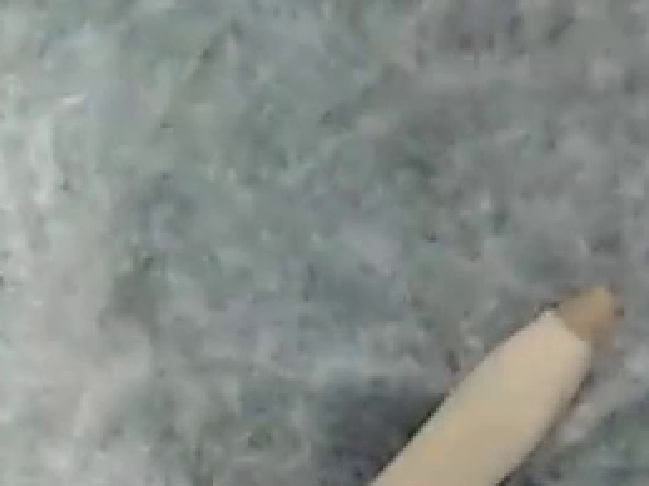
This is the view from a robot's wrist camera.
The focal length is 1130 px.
> Give me the direct distance from the point at (477, 116) to the point at (394, 66). [centimetres]
1.3 centimeters
> Tell me how far into the scene the point at (472, 429) sits, measured from the camera. [centimetres]
14.9 centimeters
> What's the distance from my viewpoint to the point at (477, 116), in centimetres?
15.2 centimeters
> Work out how far the point at (164, 279) is from the camera's viewpoint. [centimetres]
16.2 centimeters
> how far away is the point at (164, 279) from the point at (504, 356)
[centimetres]
5.0 centimeters
